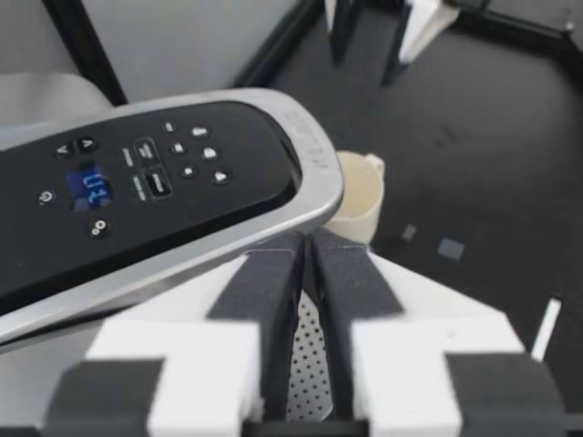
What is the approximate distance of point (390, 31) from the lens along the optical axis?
72.3cm

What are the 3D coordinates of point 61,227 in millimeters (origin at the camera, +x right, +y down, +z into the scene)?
(-110, 5, 258)

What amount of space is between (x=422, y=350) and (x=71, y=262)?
0.219m

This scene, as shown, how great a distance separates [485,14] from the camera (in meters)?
0.705

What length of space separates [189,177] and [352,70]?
46.2 centimetres

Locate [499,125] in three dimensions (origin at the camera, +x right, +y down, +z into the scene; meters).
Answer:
(0.210, -0.100, 0.644)

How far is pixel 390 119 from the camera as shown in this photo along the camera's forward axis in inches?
25.97

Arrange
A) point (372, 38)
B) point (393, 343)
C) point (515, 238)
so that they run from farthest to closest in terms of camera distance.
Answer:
point (372, 38) > point (515, 238) > point (393, 343)

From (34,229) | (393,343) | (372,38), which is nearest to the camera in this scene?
(393,343)

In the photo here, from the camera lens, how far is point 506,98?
661 mm

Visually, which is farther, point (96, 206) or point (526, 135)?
point (526, 135)

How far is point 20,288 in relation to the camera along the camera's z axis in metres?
0.242

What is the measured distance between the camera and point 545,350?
51.6 centimetres

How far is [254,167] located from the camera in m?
0.286

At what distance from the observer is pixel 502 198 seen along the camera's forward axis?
23.53 inches

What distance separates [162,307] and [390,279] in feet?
0.106

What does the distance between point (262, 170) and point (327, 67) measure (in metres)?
0.451

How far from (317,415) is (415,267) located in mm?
172

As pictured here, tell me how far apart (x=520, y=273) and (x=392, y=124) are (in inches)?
8.55

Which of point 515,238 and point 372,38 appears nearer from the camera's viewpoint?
point 515,238

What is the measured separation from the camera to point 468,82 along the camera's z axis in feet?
2.220

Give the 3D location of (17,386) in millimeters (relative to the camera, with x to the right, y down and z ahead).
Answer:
(-115, 68, 230)

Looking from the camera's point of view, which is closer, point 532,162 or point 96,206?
point 96,206
